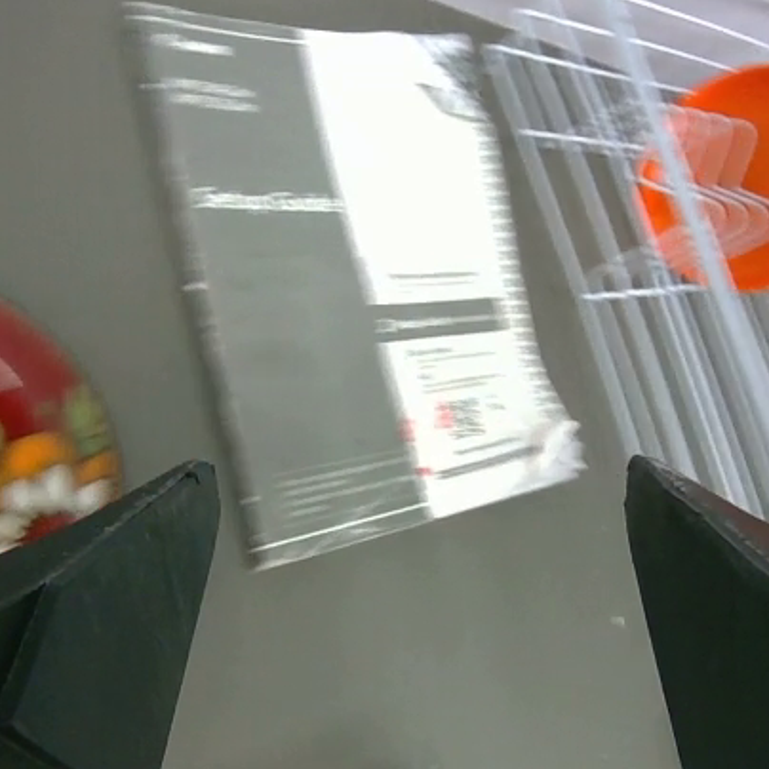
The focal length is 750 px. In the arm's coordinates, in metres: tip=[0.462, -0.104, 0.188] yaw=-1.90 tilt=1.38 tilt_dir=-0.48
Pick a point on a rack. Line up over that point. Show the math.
Rack: at (731, 400)
Where the gripper would land: (157, 595)
Offset right in the image ~ 0.386 m
Offset up in the image ~ 0.176 m
Image right, in the arm's axes = (cos(yaw), sin(yaw)) = (cos(-1.90), sin(-1.90)) = (-0.323, -0.946)
Image up, in the arm's axes = (-sin(yaw), cos(yaw)) = (0.946, -0.323)
Move = offset right * image right + offset up * image up = 0.386 * (-0.323, -0.946) + 0.176 * (0.946, -0.323) = (0.042, -0.422) m
Target = tip + move = (0.462, -0.104) + (0.042, -0.422) = (0.504, -0.526) m
Distance to move = sqrt(0.042**2 + (-0.422)**2) = 0.424 m
Lined up already (within 0.02 m)? 0.424 >= 0.02, so no
